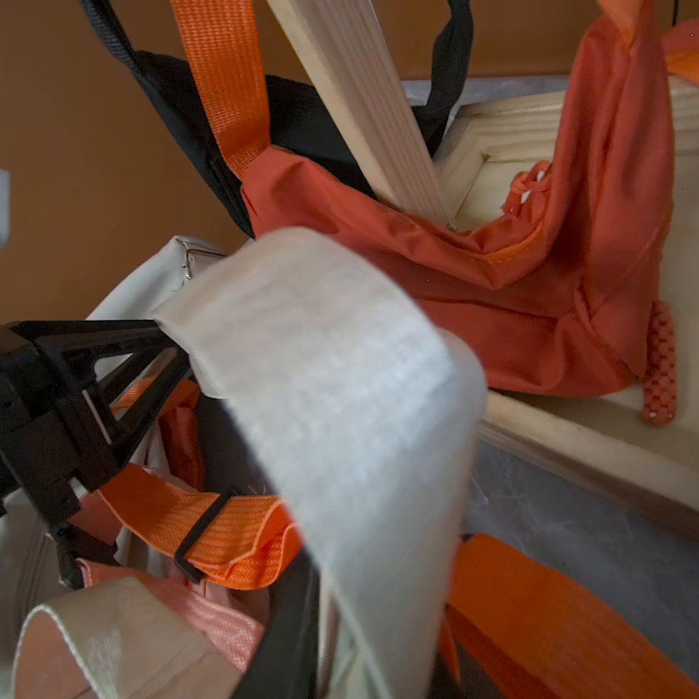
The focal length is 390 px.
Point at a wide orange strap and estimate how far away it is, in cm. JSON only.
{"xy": [216, 25], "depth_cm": 18.9}
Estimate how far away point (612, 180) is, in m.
0.157
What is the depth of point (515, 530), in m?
0.216
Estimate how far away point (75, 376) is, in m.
0.171
